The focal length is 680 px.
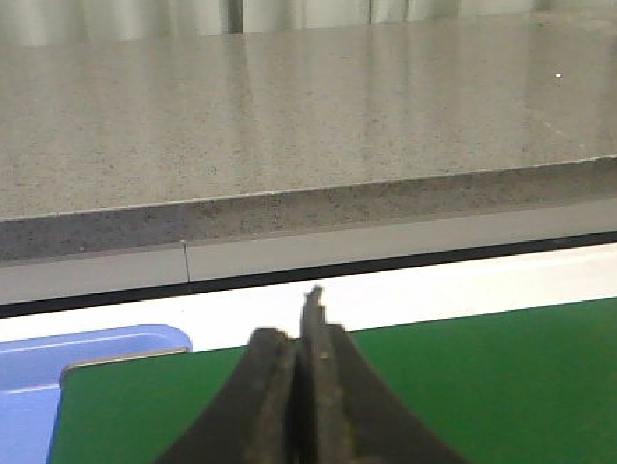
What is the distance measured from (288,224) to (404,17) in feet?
2.361

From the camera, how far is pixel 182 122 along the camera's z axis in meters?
0.761

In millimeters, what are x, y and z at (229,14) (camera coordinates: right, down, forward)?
(-134, -370, 1156)

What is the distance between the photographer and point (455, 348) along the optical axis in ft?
1.435

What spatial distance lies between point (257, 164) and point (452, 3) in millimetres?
731

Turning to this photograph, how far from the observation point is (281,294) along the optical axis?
618 millimetres

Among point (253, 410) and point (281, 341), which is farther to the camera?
point (281, 341)

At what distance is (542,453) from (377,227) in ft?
0.970

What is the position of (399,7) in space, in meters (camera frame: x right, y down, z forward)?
(0.159, -0.390, 1.187)

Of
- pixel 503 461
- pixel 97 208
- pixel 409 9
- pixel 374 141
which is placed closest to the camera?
pixel 503 461

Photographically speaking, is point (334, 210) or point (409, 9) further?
point (409, 9)

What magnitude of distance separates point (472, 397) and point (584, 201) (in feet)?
1.066

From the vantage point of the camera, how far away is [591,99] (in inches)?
29.52

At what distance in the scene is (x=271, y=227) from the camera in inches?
23.88

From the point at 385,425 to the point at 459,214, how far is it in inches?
22.21

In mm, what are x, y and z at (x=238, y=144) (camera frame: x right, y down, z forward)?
(-72, -89, 694)

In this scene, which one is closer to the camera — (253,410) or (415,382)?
(253,410)

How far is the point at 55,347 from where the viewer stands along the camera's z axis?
51.4 cm

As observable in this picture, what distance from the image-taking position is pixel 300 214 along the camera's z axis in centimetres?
60.5

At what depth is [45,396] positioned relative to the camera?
50.7cm

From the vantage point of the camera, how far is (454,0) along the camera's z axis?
1.215m

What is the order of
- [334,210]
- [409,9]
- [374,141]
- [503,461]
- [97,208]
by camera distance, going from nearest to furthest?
[503,461] → [97,208] → [334,210] → [374,141] → [409,9]

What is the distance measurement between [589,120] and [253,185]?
1.154 feet
